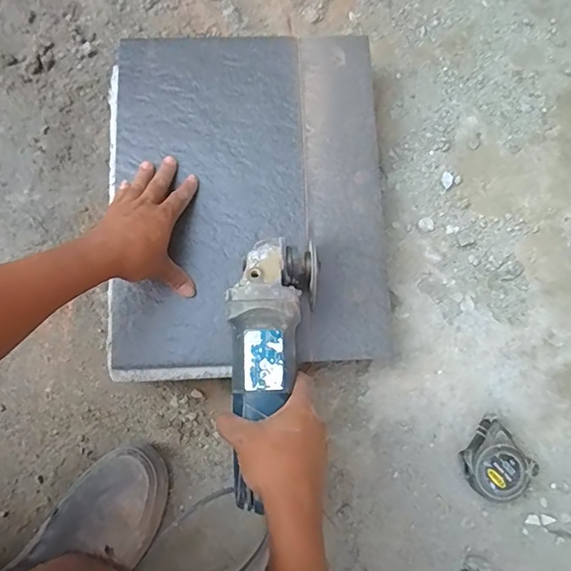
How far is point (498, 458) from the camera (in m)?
0.533
